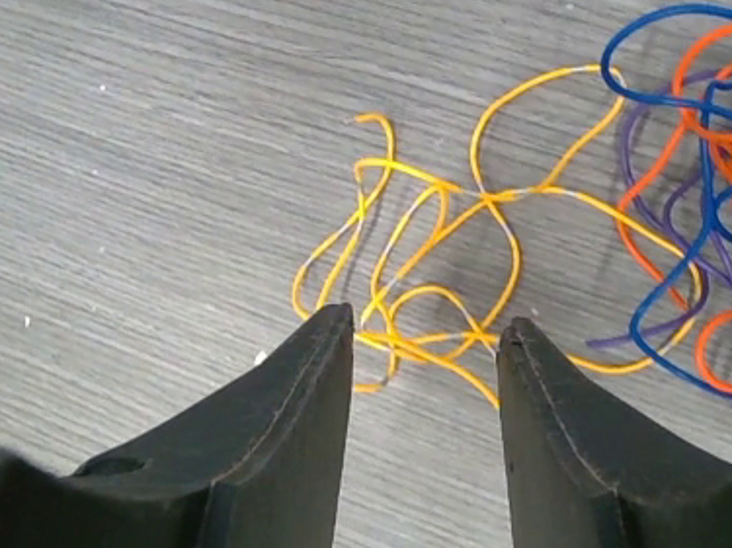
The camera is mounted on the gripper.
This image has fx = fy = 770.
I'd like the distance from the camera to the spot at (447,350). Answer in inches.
8.4 inches.
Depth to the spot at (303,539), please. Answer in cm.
Roughly 10.0 centimetres.
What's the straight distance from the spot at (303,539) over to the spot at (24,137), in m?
It's about 0.193 metres.
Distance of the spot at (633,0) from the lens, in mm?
It's roughly 190 millimetres from the lens.
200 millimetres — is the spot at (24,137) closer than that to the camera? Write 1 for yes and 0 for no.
0
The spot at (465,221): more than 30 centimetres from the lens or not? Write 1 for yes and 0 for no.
0
